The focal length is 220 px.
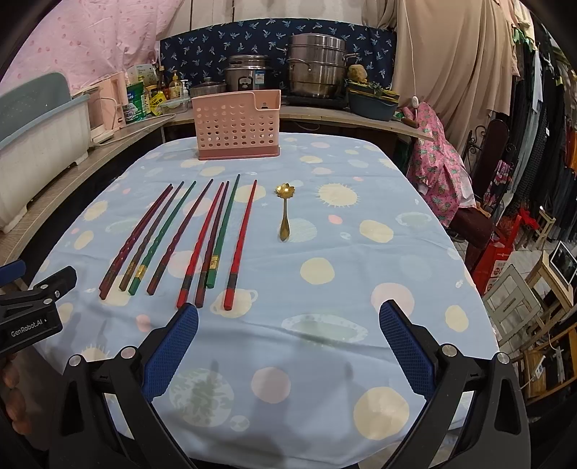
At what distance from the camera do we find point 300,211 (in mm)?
308

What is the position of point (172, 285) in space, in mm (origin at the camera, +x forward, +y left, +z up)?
(209, 123, -46)

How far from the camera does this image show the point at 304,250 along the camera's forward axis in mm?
253

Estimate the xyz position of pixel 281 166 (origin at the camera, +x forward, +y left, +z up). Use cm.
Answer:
(41.6, 1.7, 14.7)

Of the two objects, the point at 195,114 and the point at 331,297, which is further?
the point at 195,114

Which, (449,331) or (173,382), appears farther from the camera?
(449,331)

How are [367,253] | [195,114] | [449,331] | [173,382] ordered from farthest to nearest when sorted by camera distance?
[195,114], [367,253], [449,331], [173,382]

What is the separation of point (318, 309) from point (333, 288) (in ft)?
0.094

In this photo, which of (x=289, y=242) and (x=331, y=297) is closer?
(x=331, y=297)

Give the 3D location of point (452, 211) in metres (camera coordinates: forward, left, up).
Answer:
(0.850, -0.771, 0.148)

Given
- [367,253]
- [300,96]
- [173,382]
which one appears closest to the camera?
[173,382]

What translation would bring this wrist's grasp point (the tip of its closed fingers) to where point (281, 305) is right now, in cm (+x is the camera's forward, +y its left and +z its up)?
(7.1, 0.9, -2.1)

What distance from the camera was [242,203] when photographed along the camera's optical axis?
320mm

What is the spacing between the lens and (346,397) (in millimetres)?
137

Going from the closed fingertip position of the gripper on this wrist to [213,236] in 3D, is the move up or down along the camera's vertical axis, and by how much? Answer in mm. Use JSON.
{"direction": "up", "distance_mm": 44}

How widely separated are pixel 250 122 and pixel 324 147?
203 millimetres

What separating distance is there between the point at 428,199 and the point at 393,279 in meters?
0.927

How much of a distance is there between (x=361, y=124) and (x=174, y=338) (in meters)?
0.880

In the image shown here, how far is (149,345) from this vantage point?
68mm

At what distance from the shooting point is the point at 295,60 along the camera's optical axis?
69.6 centimetres

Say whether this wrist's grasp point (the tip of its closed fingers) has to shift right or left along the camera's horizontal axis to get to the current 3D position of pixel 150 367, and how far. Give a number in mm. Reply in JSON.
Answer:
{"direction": "left", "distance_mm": 51}

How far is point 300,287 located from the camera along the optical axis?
216 millimetres

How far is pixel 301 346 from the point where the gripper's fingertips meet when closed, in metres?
0.065

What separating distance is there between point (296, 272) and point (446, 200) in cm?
99.9

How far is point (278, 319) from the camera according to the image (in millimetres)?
189

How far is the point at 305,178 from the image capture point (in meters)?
0.380

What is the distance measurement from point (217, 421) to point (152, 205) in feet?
1.086
